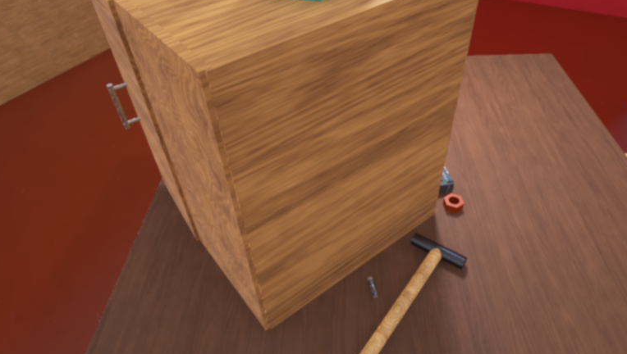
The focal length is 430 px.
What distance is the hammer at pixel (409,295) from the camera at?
Roughly 79.8 cm from the viewpoint.
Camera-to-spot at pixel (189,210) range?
Its depth is about 88.1 cm.
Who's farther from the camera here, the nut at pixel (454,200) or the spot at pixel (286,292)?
I think the nut at pixel (454,200).
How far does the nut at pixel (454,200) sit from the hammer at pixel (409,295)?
Looks like 28.7 cm.
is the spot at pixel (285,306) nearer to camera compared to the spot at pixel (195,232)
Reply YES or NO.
YES.
